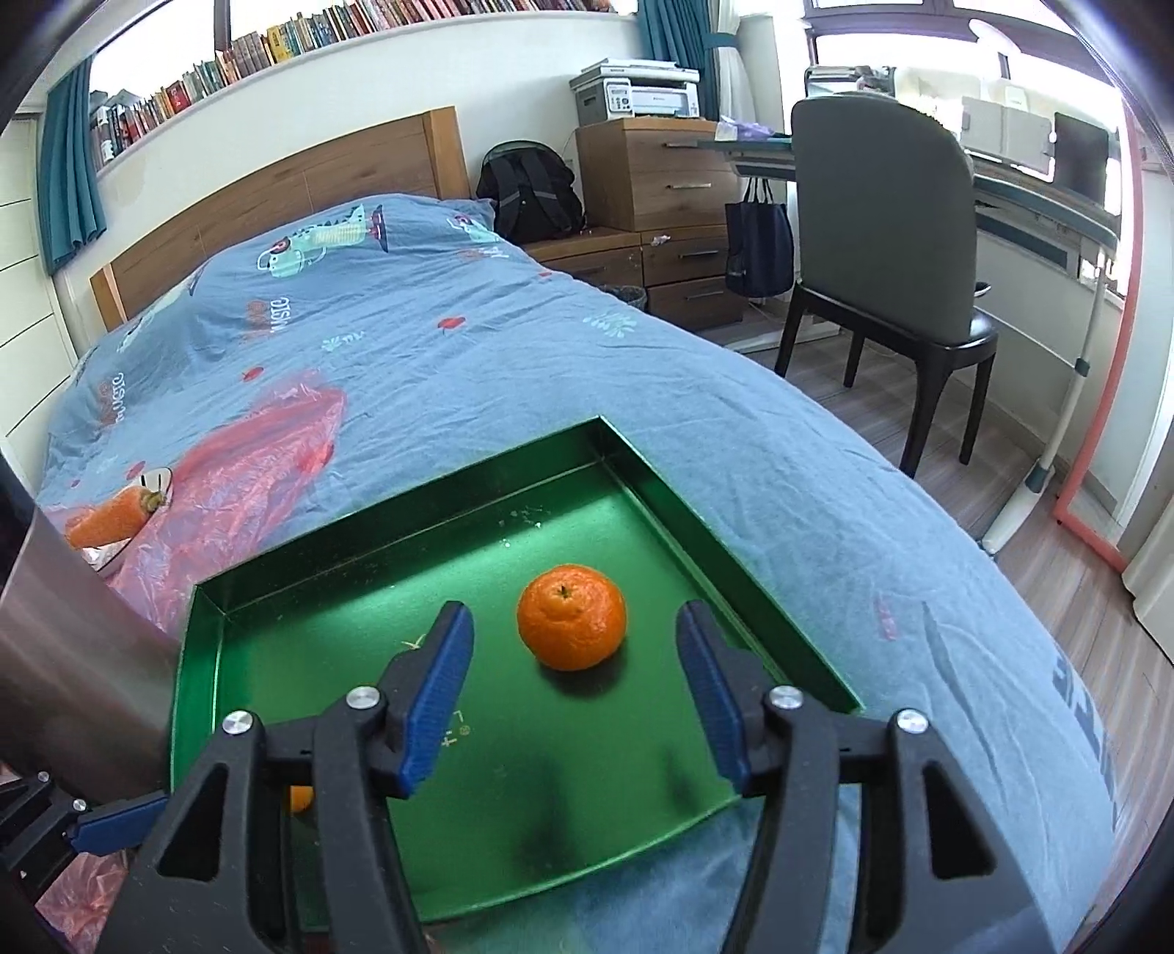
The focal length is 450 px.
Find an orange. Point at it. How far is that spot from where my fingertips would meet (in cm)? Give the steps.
Where the fingertips would meet: pixel (577, 617), depth ≈ 12.9 cm
Orange: pixel (572, 614), depth ≈ 17.2 cm
Forward = object depth - fingertip depth = 17.2 - 12.9 = 4.3 cm
Right of the fingertips ≈ -0.2 cm
Down from the fingertips ≈ 1.1 cm
Distance = √(forward² + right² + down²) = √(4.3² + (-0.2)² + 1.1²) = 4.4 cm
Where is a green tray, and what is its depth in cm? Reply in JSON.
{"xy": [560, 776], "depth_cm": 15.4}
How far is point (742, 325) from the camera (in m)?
1.65
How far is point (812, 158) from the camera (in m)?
0.61
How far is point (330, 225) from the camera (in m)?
0.94
